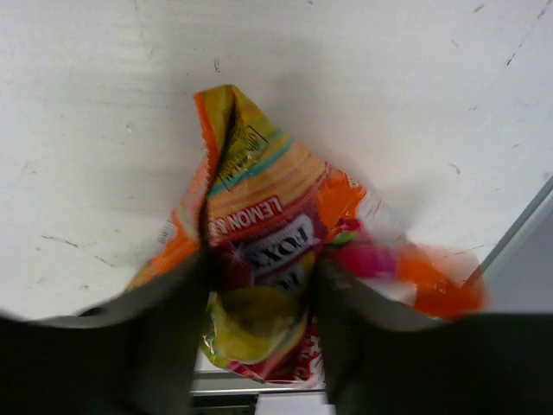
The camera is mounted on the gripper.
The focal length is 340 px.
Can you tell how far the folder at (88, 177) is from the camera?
I can't spot any folder.

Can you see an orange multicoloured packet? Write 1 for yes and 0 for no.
1

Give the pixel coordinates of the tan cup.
I don't see any tan cup in this image.

